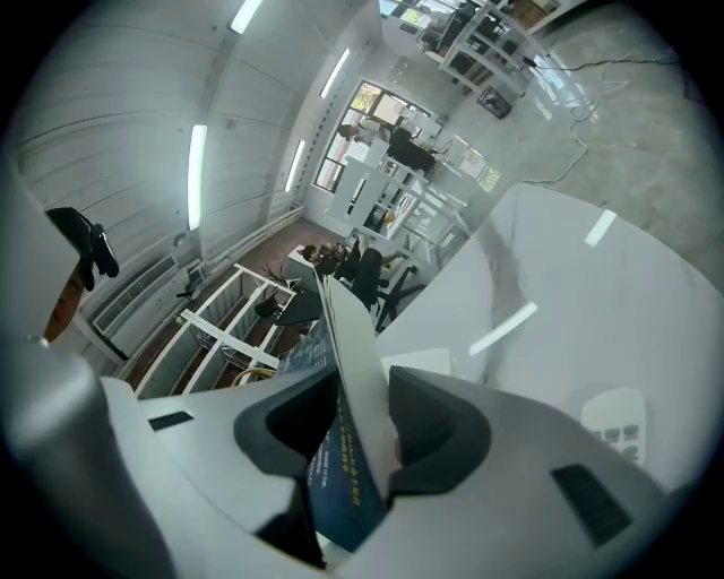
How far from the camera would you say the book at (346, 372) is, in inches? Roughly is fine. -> 4
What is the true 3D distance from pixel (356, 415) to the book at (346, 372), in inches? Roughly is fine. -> 1
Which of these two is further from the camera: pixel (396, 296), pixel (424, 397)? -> pixel (396, 296)
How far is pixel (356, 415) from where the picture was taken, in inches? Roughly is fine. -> 3
